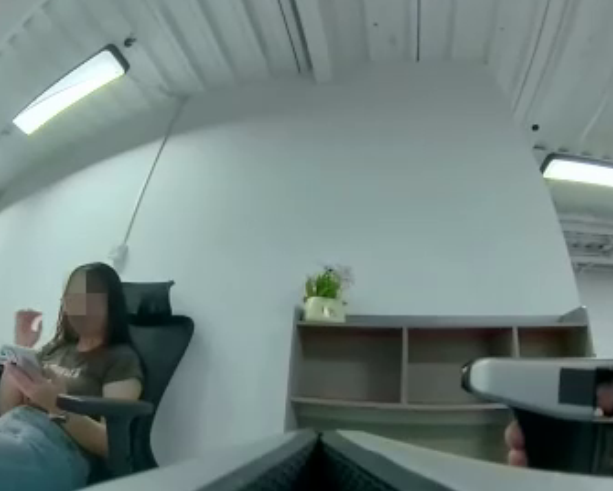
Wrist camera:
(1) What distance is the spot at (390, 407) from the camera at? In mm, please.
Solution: Somewhere near 597 mm.
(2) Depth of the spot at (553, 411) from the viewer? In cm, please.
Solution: The depth is 10.7 cm.
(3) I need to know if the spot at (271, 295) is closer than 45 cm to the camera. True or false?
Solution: false
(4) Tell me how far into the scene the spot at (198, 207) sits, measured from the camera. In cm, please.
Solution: Somewhere near 131.3 cm.
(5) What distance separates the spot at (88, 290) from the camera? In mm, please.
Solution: About 765 mm from the camera.
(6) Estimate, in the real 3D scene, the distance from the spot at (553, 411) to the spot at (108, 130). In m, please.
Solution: I'd say 2.964 m.
